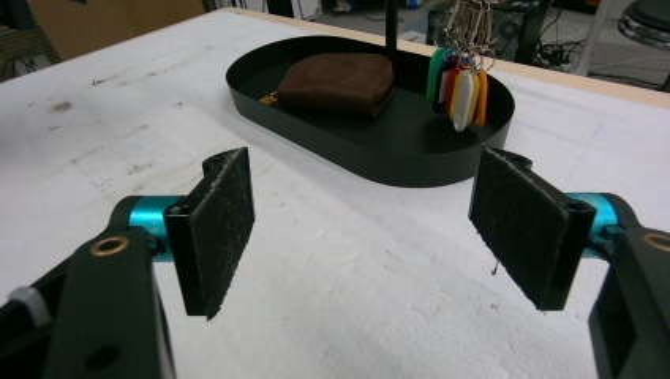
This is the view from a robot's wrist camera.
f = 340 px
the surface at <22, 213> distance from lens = 270 mm
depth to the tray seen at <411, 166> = 235 mm
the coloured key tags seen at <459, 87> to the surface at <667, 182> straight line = 151 mm
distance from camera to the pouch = 318 mm
